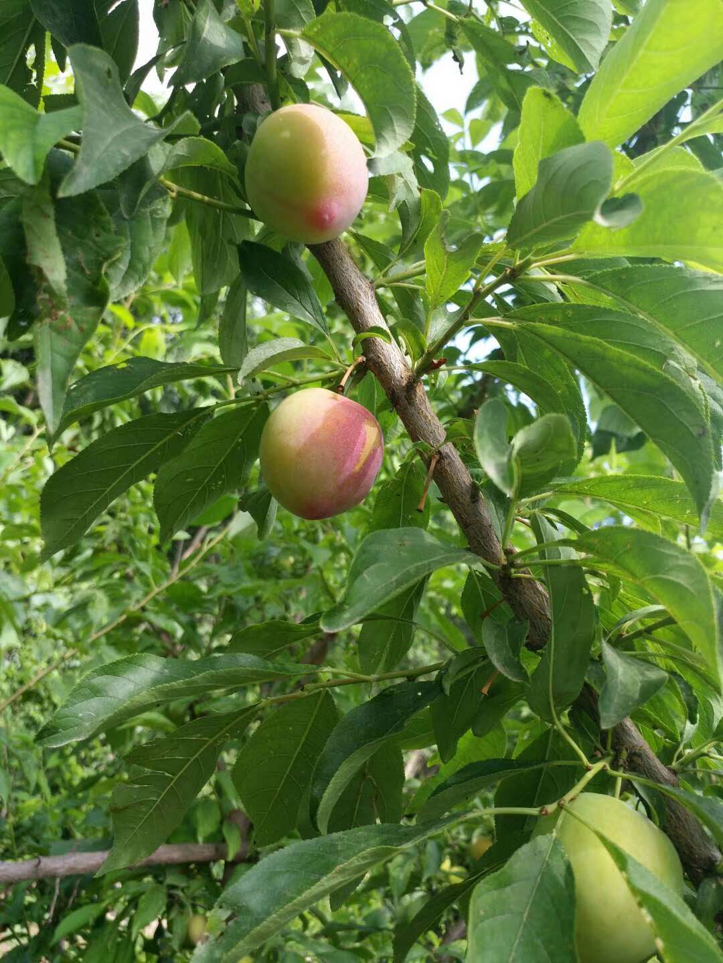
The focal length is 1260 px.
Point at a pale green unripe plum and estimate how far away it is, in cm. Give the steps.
Pixel: (306, 173)
Edges: (295, 104), (316, 243)
Apparent size = sqrt((316 - 295)**2 + (243 - 104)**2) = 141 px
True size ~ 4.9 cm
Depth = focal length * true size / apparent size = 1260 * 4.9 / 141 = 43.8 cm
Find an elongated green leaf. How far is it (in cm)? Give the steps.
Pixel: (150, 689)
Edges: (41, 730), (306, 667)
Apparent size = sqrt((306 - 41)**2 + (730 - 667)**2) = 272 px
True size ~ 9.0 cm
Depth = focal length * true size / apparent size = 1260 * 9.0 / 272 = 41.7 cm
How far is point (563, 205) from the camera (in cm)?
37.7
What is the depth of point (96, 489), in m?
0.48
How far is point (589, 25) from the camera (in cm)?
50.5
